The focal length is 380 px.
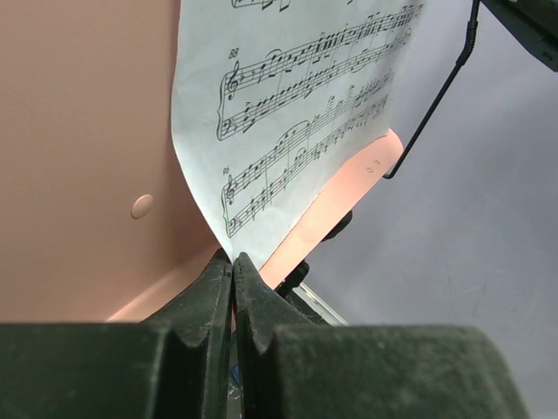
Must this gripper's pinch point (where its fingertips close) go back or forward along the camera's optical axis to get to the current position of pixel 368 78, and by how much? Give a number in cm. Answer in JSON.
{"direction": "forward", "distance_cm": 4.4}

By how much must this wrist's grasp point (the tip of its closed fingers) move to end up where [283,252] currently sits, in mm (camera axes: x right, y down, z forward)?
(21, 1, 26)

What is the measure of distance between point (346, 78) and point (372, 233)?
0.49 meters

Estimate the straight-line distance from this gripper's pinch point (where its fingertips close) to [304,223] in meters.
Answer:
0.05

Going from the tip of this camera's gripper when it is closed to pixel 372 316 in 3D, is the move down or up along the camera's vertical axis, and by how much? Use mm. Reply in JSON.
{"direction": "down", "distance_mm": 177}

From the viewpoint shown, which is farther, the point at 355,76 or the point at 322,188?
the point at 322,188

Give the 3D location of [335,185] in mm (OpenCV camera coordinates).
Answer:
(31, -13, 216)

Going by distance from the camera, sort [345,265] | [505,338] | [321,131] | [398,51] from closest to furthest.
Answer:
[321,131] → [398,51] → [505,338] → [345,265]

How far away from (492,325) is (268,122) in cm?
58.3

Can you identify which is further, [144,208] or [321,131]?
[321,131]

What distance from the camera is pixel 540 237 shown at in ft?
1.64

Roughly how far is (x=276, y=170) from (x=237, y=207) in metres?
0.03

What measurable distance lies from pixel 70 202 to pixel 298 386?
0.257 ft

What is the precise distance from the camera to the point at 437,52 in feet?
1.58

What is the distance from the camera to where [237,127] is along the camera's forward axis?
0.12 metres

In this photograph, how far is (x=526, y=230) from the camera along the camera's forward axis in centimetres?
50.5

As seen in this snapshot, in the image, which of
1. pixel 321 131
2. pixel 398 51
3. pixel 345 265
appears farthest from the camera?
pixel 345 265

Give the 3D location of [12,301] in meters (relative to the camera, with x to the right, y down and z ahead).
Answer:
(-0.067, 0.023, 0.087)

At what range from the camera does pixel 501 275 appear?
0.55 m

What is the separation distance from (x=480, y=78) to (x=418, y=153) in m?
0.12

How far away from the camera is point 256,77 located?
117mm

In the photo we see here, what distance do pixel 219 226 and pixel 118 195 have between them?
0.04m

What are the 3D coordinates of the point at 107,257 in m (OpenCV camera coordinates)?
(-0.051, 0.014, 0.108)

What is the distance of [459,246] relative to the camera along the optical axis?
0.56 meters

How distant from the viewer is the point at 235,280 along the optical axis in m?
0.11

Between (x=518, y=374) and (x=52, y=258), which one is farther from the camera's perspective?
(x=518, y=374)

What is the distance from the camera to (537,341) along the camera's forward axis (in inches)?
21.85
